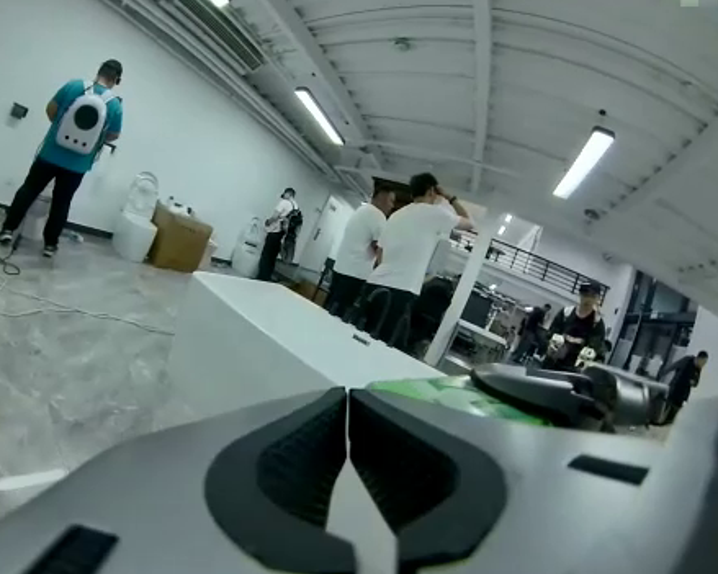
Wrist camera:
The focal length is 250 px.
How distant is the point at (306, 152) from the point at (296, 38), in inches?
About 100.1 inches apart.
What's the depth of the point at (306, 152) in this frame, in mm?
It's 4184 millimeters away.
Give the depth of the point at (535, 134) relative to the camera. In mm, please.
It's about 2075 millimeters away.
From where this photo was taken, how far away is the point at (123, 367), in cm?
The camera is 91.6 centimeters from the point at (123, 367).
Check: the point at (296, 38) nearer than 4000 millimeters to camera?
Yes
